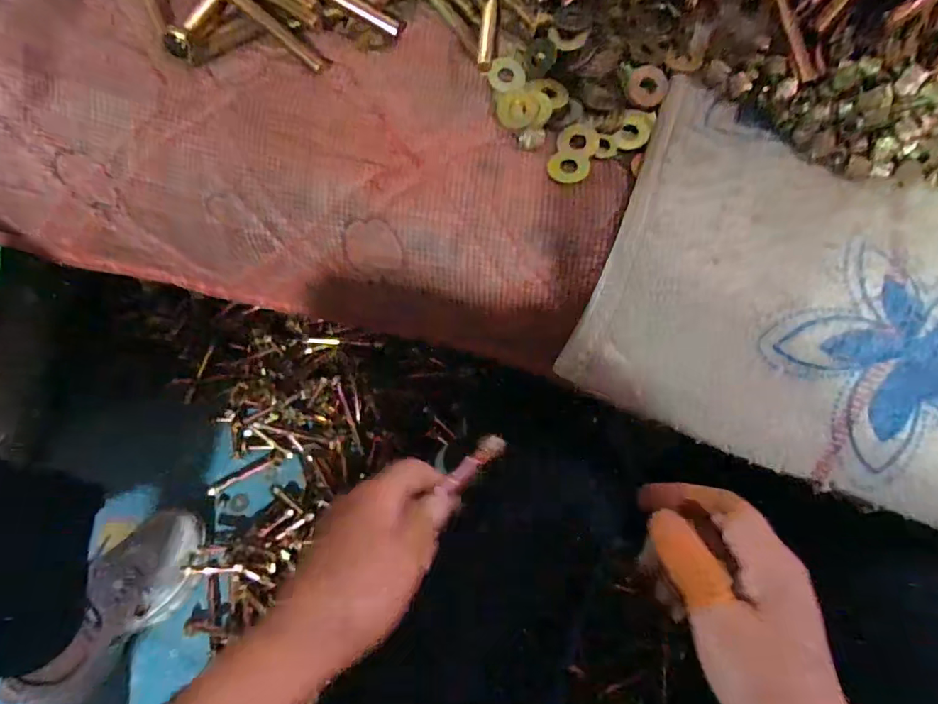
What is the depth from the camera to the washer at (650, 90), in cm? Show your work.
Opposite edges: (647, 65), (647, 109)
Real size across the line of sight: about 2.8 cm
Apparent size = 109 - 65 = 44 px
Focal length: about 520 px
Depth = focal length * real size / apparent size = 520 * 2.8 / 44 = 33.1 cm
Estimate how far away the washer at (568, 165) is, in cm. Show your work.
Opposite edges: (546, 167), (590, 167)
Real size across the line of sight: about 2.6 cm
Apparent size = 590 - 546 = 44 px
Depth = focal length * real size / apparent size = 520 * 2.6 / 44 = 30.7 cm
